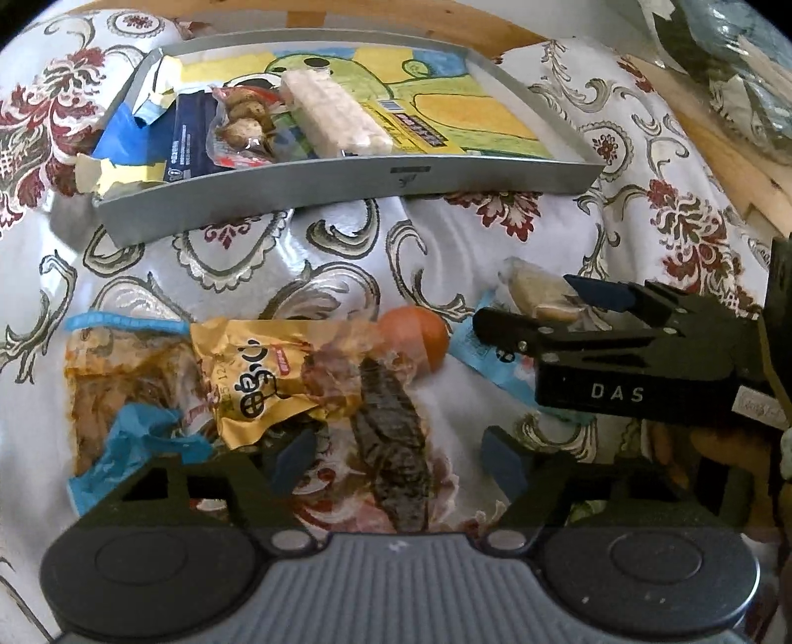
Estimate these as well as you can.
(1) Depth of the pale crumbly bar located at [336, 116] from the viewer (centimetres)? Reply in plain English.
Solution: Maybe 18.4 cm.
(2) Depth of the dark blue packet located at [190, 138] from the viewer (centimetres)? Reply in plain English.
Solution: Maybe 17.0 cm.
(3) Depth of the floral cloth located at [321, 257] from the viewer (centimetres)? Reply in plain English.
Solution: Maybe 17.4 cm.
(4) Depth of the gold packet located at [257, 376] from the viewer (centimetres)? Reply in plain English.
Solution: Maybe 14.8 cm.
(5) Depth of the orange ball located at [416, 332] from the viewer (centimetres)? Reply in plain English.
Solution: Maybe 17.0 cm.
